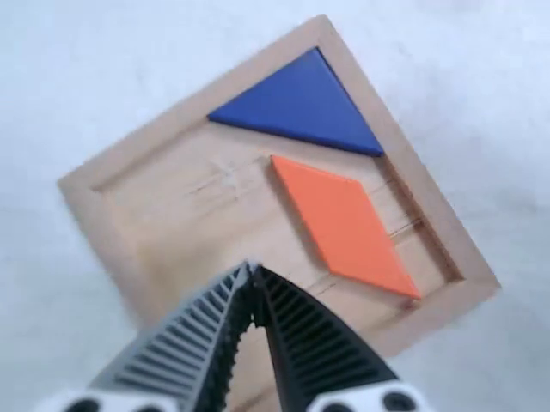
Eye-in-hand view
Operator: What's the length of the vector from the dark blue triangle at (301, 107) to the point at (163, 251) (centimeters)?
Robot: I get 7.7 centimeters.
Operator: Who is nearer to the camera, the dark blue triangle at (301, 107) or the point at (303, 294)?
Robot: The point at (303, 294) sits closer.
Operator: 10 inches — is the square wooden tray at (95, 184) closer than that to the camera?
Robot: Yes.
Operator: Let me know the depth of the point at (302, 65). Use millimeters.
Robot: Roughly 149 millimeters.
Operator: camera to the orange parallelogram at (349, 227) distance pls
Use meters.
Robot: 0.147 meters or so.
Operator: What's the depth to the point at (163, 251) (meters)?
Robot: It's roughly 0.151 meters from the lens.
